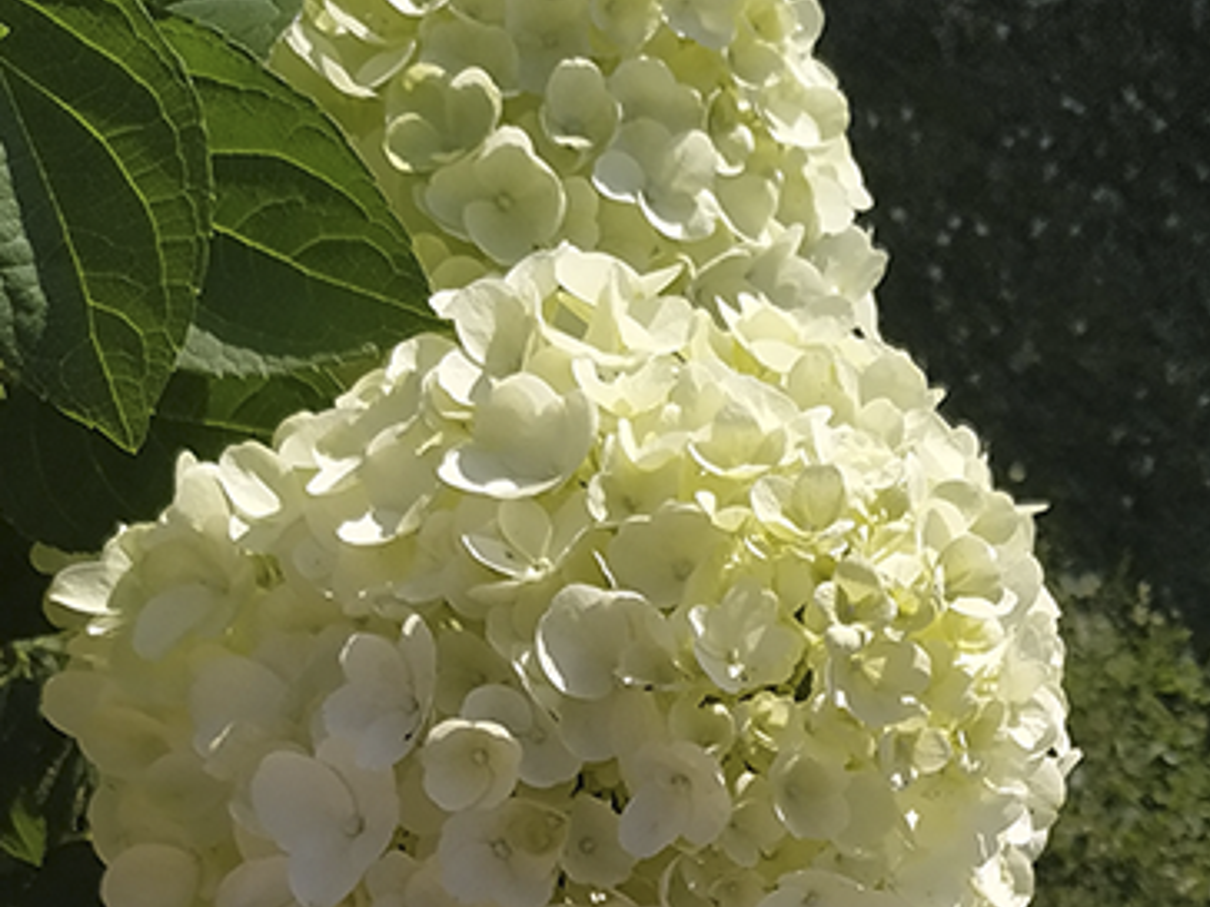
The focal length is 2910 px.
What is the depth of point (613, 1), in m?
0.59
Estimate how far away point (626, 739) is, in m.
0.49
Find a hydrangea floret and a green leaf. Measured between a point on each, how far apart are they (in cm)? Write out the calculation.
Hydrangea floret: at (576, 755), depth: about 49.2 cm
Green leaf: at (290, 227), depth: about 53.0 cm
Offset in the image plane: about 11.1 cm
Depth offset = 53.0 - 49.2 = 3.8 cm
Straight-line distance = sqrt(offset in the image plane^2 + depth offset^2) = sqrt(11.1^2 + 3.8^2) = 11.7 cm
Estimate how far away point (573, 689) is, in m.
0.49
